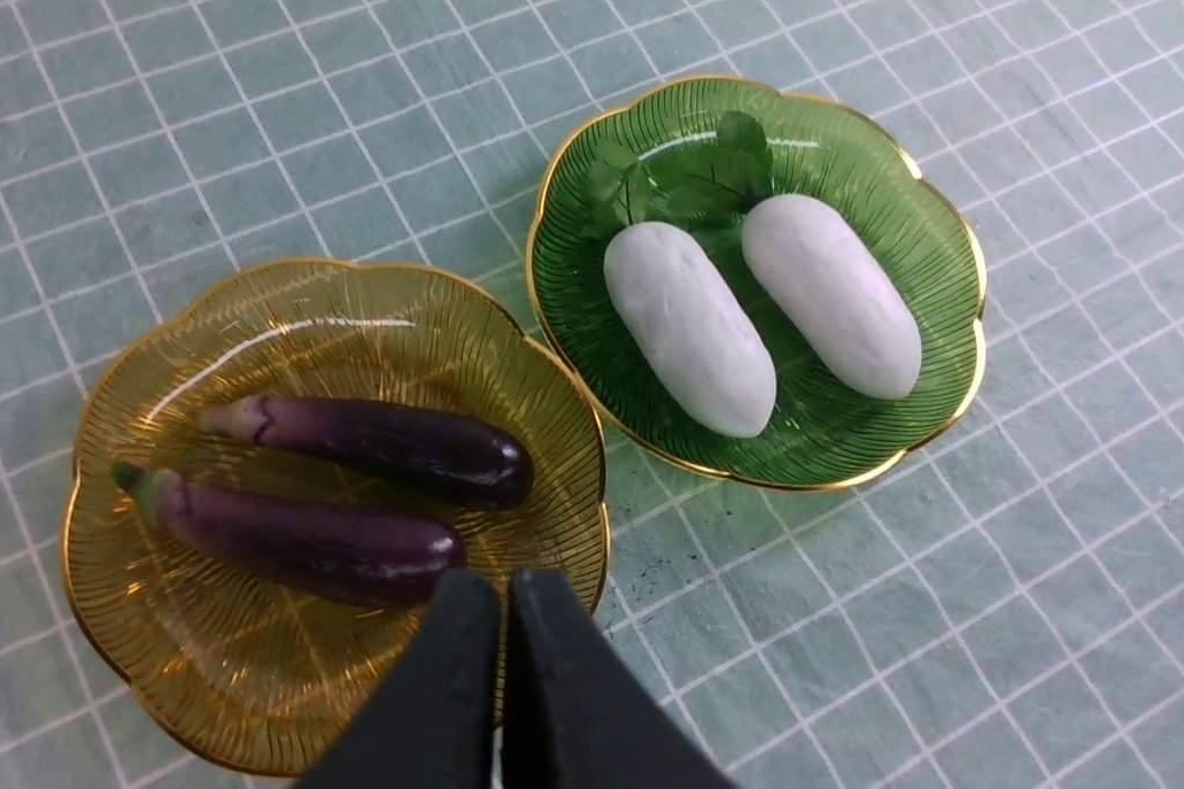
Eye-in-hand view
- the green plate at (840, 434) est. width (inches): 9.7
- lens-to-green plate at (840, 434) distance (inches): 21.8
